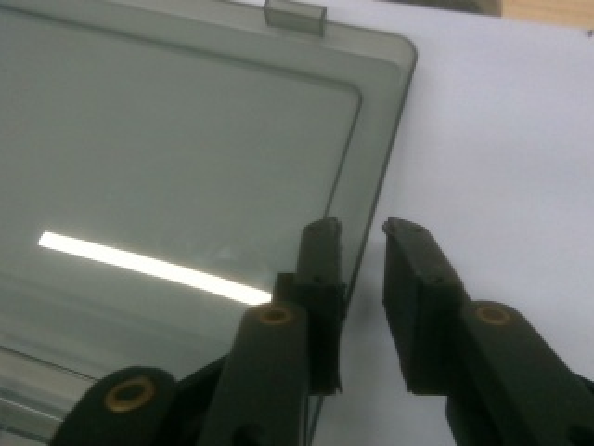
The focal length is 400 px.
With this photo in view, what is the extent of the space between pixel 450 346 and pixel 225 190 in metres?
0.094

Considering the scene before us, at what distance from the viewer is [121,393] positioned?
0.197ft

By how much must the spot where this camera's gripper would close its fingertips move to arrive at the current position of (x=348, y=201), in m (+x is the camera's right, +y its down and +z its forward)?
(-0.001, -0.013, 0.013)

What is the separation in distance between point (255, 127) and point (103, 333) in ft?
0.279

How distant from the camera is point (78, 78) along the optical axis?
161 mm

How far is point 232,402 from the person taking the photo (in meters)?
0.052

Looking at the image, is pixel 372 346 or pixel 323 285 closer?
pixel 323 285

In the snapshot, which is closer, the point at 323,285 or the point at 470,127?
the point at 323,285

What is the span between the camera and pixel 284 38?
0.480 ft

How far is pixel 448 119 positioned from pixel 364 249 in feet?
0.171

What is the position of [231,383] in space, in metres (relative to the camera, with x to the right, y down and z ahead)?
(-0.009, 0.022, 0.055)

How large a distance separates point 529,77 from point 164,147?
12.6cm

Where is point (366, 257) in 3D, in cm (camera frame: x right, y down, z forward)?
(2.0, 1.0, 11.6)

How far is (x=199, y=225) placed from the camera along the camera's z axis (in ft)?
0.457

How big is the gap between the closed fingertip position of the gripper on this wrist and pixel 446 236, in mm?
33

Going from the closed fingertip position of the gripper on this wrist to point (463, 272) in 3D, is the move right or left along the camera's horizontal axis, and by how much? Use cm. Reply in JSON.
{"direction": "right", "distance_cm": 3.5}

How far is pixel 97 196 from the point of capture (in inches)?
5.89

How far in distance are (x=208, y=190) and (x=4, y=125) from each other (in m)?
0.089

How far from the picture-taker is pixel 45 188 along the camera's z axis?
154 mm

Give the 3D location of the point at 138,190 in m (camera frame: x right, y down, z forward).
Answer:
(-0.056, -0.012, 0.147)

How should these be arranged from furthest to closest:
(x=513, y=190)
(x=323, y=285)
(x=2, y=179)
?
1. (x=2, y=179)
2. (x=513, y=190)
3. (x=323, y=285)

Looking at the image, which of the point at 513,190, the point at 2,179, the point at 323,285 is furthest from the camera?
the point at 2,179

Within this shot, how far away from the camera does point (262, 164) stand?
0.457ft

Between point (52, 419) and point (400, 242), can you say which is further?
point (52, 419)

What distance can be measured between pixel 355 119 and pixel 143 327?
3.80 inches

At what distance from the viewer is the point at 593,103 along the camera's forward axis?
0.121m

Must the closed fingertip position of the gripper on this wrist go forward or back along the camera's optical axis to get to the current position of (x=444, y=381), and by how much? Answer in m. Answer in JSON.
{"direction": "back", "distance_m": 0.041}
